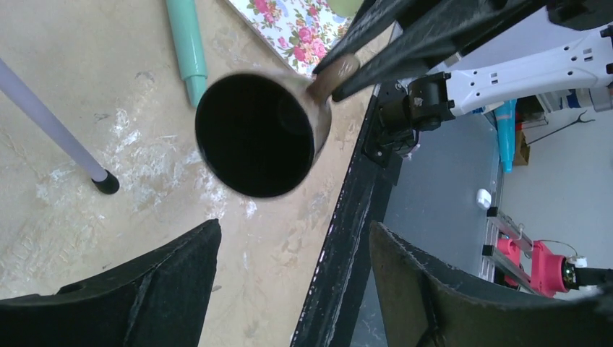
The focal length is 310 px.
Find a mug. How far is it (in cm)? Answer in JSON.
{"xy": [262, 112], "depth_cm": 19.5}
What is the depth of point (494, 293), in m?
0.067
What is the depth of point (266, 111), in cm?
19.7
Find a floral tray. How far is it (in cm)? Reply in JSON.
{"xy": [298, 27], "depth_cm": 51.8}
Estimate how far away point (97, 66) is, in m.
0.336
